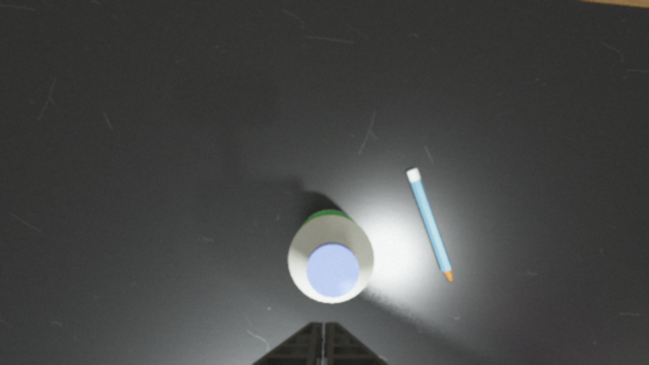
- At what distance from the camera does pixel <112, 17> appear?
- 15.6 inches.
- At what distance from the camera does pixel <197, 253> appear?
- 15.3 inches.
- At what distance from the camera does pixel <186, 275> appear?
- 15.3 inches.
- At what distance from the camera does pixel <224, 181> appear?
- 15.4 inches.
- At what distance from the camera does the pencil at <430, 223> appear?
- 15.0 inches.
